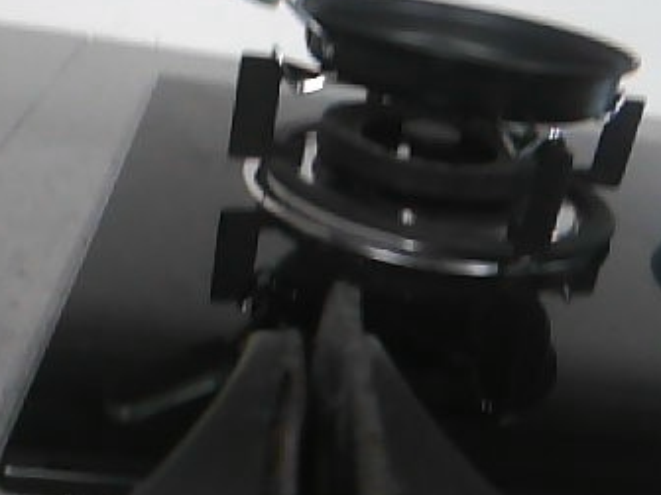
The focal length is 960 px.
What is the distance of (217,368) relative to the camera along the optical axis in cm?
31.3

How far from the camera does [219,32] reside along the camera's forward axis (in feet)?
2.39

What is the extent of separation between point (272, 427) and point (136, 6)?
0.67m

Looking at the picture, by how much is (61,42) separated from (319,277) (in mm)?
395

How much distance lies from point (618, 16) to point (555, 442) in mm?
518

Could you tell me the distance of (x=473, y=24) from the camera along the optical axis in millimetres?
523

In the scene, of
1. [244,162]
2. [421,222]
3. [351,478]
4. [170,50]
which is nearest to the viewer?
[351,478]

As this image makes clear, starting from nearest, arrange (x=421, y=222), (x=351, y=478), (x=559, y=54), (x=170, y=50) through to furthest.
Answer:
1. (x=351, y=478)
2. (x=421, y=222)
3. (x=559, y=54)
4. (x=170, y=50)

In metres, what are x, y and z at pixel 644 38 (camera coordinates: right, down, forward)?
(0.244, -0.163, 0.745)

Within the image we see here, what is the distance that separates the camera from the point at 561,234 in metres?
0.45

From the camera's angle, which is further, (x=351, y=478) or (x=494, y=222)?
(x=494, y=222)

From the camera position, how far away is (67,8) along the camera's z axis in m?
0.72

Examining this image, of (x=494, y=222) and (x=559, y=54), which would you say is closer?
(x=494, y=222)

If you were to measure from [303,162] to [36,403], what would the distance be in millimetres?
210

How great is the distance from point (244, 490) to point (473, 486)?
2.0 centimetres

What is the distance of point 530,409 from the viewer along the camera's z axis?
0.32 meters

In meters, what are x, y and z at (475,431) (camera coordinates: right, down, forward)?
(0.044, 0.056, 0.303)

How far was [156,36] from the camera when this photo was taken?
72.9 cm

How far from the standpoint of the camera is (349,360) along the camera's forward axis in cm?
11.2

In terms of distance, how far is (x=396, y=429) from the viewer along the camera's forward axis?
0.320 feet

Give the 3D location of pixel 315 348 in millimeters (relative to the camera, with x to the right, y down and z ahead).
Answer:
(-2, 13, 126)

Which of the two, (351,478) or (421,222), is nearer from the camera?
(351,478)
